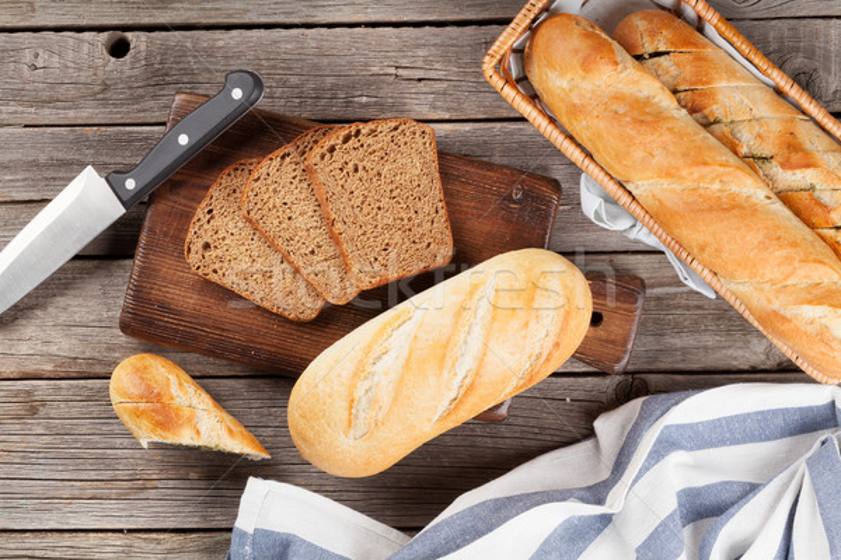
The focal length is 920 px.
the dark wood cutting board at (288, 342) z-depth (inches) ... 24.5
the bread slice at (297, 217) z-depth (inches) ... 24.4
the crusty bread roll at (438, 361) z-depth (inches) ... 22.1
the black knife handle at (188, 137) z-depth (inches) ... 23.3
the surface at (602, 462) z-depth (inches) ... 25.0
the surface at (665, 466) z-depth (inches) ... 23.7
